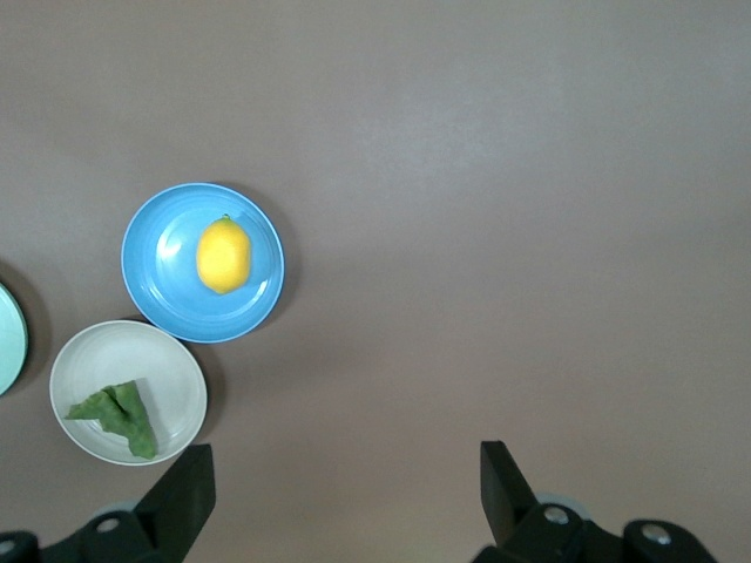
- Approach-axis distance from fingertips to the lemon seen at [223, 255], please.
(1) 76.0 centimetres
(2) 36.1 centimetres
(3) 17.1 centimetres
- 2
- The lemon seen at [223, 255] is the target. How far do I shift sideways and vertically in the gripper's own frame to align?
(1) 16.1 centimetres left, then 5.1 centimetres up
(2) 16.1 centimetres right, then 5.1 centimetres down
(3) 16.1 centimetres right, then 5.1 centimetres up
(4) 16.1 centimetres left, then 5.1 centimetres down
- 1
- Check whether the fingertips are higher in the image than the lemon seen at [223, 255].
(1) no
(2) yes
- 1
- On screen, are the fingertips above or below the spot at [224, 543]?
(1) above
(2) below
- 1
